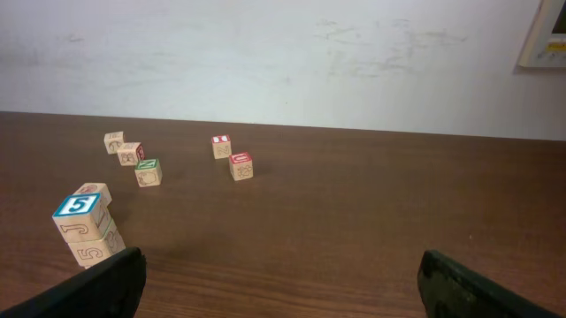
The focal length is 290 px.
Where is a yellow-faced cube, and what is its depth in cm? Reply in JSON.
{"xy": [148, 168], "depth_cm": 42.4}
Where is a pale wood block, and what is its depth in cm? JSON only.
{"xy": [81, 216], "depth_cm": 24.1}
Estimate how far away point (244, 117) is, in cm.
64.1
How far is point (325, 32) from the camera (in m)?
0.526
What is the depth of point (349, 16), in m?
0.507
